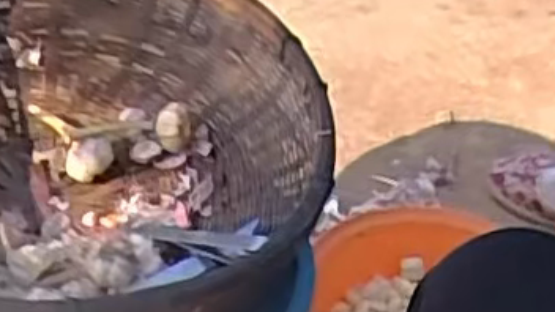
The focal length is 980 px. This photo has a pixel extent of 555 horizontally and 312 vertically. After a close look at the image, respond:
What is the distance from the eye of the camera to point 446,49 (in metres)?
1.366

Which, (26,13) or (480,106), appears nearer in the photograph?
(26,13)

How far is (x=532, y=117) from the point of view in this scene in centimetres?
128.7

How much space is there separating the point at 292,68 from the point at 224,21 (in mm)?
90

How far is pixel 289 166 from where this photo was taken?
77.4 centimetres

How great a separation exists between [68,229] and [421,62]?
2.365 feet

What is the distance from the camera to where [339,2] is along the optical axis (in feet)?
4.867

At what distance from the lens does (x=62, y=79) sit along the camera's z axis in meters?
0.843

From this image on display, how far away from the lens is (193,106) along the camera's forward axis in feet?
2.735

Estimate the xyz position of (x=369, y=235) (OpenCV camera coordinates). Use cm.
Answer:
(9.4, 8.1, 100.0)

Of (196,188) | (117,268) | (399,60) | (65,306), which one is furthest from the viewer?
(399,60)

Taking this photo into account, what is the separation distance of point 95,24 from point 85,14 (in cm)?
1.1

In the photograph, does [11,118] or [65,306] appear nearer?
[65,306]

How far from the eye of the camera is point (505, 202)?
1.164 metres

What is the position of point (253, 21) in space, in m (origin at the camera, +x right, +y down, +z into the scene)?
(-0.020, -0.110, 0.804)

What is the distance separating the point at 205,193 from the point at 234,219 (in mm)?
40

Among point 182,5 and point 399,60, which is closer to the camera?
point 182,5

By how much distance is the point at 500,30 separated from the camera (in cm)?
137.4

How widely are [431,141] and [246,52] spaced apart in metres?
0.519

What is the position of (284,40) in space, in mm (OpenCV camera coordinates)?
(5, -91, 774)

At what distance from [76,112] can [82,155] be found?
0.066 meters

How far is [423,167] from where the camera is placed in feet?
4.122

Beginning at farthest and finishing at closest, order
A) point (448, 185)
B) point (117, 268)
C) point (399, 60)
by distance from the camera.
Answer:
point (399, 60)
point (448, 185)
point (117, 268)
